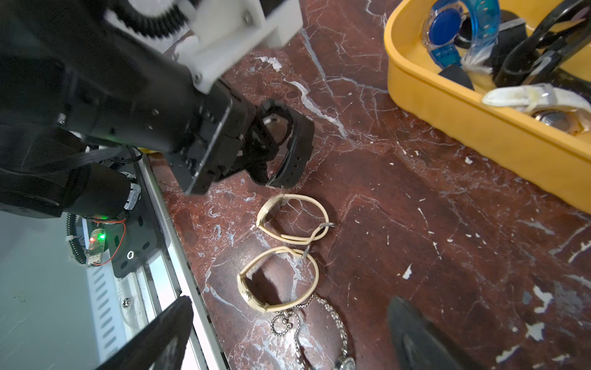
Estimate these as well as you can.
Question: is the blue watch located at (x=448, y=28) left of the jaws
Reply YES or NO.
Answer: NO

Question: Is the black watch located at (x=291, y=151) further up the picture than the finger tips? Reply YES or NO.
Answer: YES.

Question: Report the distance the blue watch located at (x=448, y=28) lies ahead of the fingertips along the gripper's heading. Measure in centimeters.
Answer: Approximately 20.1 centimeters.

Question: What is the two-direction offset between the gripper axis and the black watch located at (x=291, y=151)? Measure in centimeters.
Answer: You'd move 0.1 centimeters to the right and 3.2 centimeters up.

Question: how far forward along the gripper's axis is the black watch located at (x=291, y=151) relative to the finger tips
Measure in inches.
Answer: 4.4 inches from the fingertips.

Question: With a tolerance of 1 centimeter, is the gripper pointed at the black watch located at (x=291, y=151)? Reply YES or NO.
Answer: NO

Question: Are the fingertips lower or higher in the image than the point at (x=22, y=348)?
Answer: In the image, the fingertips appear higher than the point at (x=22, y=348).

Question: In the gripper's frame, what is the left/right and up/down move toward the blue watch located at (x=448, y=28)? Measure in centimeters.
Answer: Aligning the claw with the blue watch located at (x=448, y=28) in the tool frame takes 16.4 centimeters to the right and 12.8 centimeters up.

